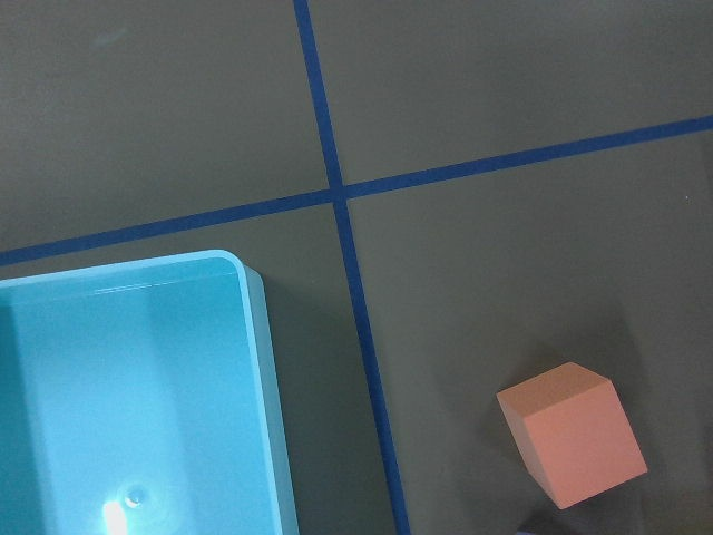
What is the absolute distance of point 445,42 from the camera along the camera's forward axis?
375 mm

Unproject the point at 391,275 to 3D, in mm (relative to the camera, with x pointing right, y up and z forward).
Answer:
(25, -4, 372)

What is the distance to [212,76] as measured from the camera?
0.372 m

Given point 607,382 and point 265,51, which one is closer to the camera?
point 607,382

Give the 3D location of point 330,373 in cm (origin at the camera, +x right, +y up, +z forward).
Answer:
(-1.9, -7.5, 37.1)

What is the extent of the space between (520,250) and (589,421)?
124 millimetres

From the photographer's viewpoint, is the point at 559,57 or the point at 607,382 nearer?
the point at 607,382

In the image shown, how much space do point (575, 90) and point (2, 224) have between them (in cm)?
42.5

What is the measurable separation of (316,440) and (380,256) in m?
0.139

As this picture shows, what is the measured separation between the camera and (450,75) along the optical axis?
0.375m

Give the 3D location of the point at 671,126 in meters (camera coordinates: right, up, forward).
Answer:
(0.233, 0.106, 0.381)

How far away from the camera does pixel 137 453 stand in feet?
1.184

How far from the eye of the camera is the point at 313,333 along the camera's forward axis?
0.371m

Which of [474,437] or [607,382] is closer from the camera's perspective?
[607,382]

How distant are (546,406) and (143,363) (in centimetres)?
27.1

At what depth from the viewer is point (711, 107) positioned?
1.252 feet

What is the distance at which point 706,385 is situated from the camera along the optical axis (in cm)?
37.5

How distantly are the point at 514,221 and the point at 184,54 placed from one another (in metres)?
0.266

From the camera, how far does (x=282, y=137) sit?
1.223 ft

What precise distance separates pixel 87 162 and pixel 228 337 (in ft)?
0.531

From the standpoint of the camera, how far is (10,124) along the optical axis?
37.0 cm
